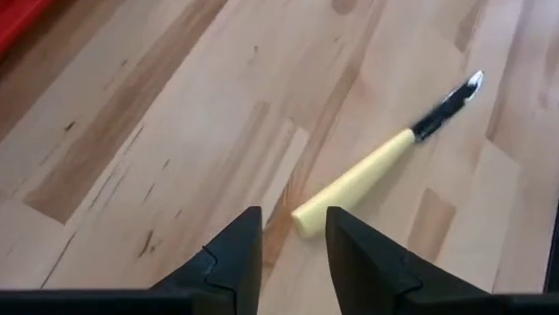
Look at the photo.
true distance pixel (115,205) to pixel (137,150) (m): 0.030
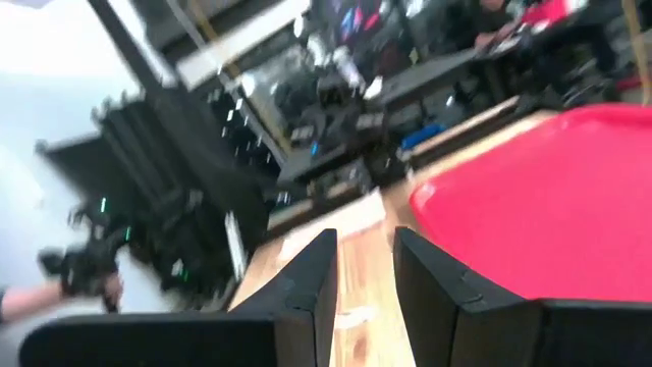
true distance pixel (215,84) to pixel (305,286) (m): 3.719
